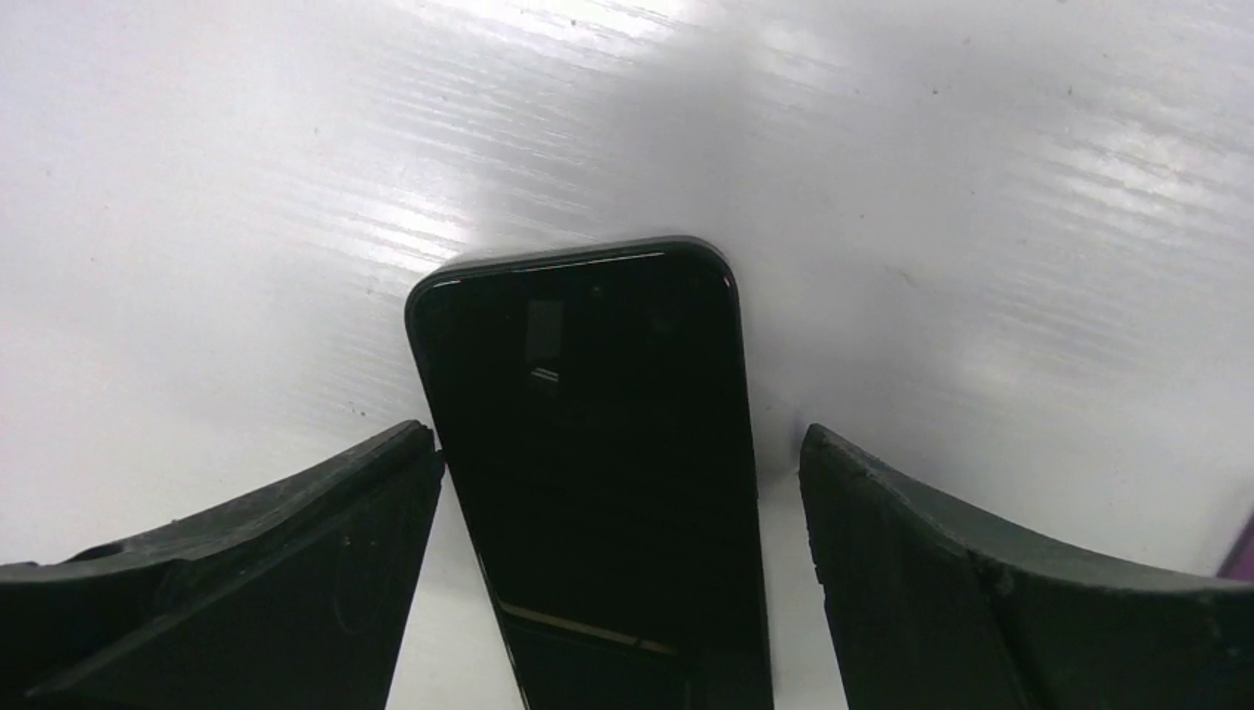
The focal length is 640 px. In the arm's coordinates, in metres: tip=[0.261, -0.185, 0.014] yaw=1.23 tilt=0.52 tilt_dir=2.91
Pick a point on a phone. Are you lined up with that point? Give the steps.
Phone: at (577, 343)
Spot straight below the gripper: (615, 433)
Gap right in the picture ≈ -0.008 m
Gap up in the picture ≈ 0.022 m
Picture right, in the arm's axes = (cos(yaw), sin(yaw)) = (cos(1.23), sin(1.23)) = (0.334, 0.942)
Picture up, in the arm's axes = (-sin(yaw), cos(yaw)) = (-0.942, 0.334)
Move = gap right × picture right + gap up × picture up = -0.008 × (0.334, 0.942) + 0.022 × (-0.942, 0.334) = (-0.023, 0.000) m
Goal = tip + move = (0.261, -0.185) + (-0.023, 0.000) = (0.238, -0.185) m
Length of the move = √((-0.023)² + 0.000²) = 0.023 m
Lined up (within 0.02 m)? 0.023 ≥ 0.02, so no
